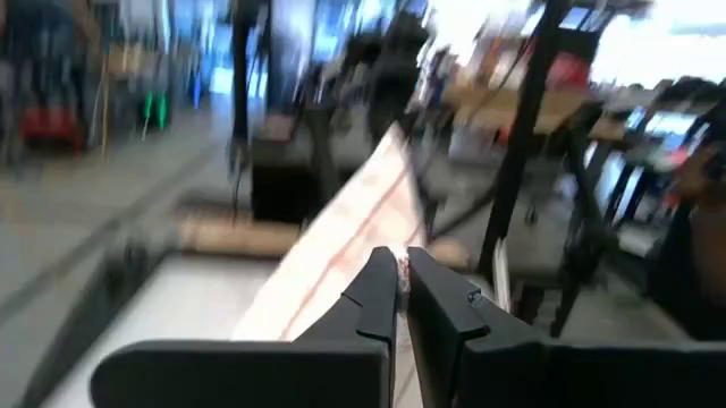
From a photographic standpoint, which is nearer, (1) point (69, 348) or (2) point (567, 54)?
(1) point (69, 348)

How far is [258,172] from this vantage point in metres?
1.097

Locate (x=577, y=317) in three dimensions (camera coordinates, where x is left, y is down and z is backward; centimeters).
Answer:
(-113.3, 58.8, -194.7)

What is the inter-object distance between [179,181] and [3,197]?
46.91 inches

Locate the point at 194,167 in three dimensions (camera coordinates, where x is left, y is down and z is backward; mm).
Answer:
(1702, -405, -3632)

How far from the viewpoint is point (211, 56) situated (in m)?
4.438

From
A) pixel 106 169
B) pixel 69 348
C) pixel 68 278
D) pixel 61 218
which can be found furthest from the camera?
pixel 106 169

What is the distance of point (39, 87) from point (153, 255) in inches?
141.18

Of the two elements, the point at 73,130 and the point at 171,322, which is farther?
the point at 73,130

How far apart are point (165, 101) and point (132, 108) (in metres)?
0.401

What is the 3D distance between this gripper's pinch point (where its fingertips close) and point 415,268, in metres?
0.017

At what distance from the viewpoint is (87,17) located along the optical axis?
3384mm

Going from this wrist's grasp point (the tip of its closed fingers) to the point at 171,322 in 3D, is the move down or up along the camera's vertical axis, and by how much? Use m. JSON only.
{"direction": "down", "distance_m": 0.181}

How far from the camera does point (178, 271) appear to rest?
0.766 meters

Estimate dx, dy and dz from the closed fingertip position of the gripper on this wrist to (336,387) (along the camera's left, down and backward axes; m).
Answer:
(0.013, -0.001, 0.074)

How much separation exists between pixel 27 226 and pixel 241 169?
7.606 feet

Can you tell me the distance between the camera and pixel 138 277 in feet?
2.371

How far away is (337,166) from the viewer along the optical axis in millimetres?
796

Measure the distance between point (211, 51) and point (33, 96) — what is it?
1869 mm

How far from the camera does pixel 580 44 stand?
2465 millimetres

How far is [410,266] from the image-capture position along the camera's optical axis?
97 millimetres

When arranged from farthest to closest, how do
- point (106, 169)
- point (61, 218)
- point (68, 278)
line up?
point (106, 169), point (61, 218), point (68, 278)

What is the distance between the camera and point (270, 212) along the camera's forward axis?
1.137 meters

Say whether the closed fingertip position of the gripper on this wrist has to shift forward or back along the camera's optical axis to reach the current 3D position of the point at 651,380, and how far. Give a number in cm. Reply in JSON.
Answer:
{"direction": "back", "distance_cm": 7.4}

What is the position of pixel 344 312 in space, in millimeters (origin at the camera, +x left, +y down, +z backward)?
(4, 19, -68)

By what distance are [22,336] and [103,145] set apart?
273.0 centimetres
